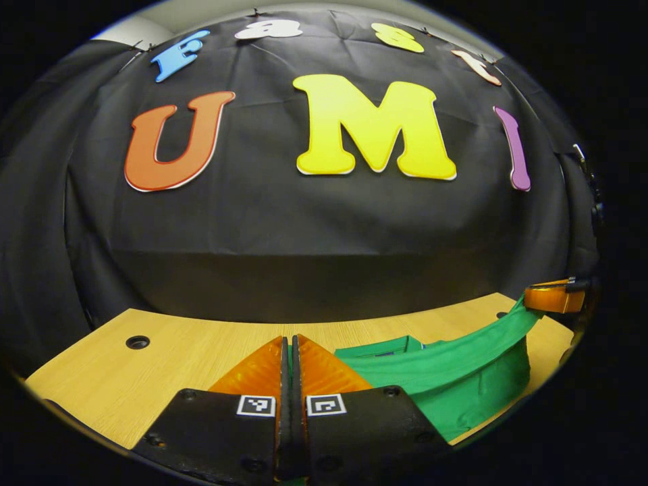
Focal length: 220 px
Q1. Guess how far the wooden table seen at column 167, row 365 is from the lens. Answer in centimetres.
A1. 21.2

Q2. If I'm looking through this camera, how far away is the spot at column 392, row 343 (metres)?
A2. 0.332

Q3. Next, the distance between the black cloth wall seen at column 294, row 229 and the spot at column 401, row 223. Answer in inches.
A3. 7.6

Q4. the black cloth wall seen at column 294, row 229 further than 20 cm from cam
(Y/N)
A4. Y

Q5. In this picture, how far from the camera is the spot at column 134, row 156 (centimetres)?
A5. 31.7

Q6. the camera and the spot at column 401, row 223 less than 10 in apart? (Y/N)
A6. N

